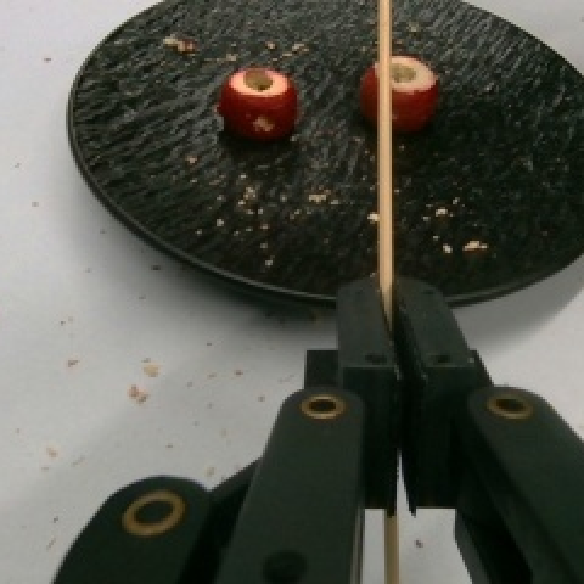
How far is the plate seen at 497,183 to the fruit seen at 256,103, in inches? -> 3.7 in.
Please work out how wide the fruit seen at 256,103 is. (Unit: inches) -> 1.1 in.
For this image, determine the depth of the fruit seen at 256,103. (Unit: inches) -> 7.5 in.
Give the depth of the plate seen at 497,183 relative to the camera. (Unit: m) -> 0.196 m.
